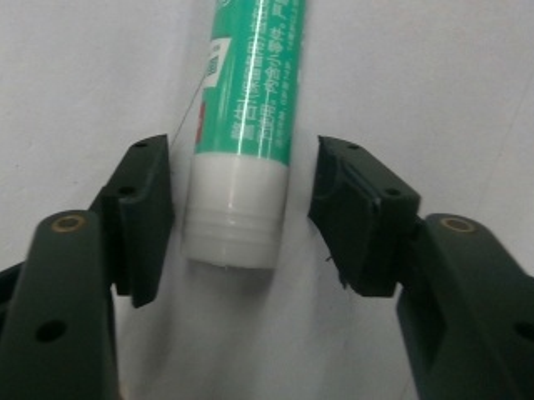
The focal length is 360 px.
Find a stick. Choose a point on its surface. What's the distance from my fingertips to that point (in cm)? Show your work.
Where the fingertips would meet: pixel (234, 184), depth ≈ 10.8 cm
Stick: pixel (244, 107), depth ≈ 8.4 cm
Ahead = object depth − fingertip depth = 8.4 − 10.8 = -2.4 cm
Right of the fingertips ≈ 0.1 cm
Down from the fingertips ≈ -1.7 cm
Total distance = √(ahead² + right² + down²) = √((-2.4)² + 0.1² + (-1.7)²) = 2.9 cm
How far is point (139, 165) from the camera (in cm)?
8.1
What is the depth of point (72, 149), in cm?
10.8
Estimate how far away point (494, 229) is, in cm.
10.8
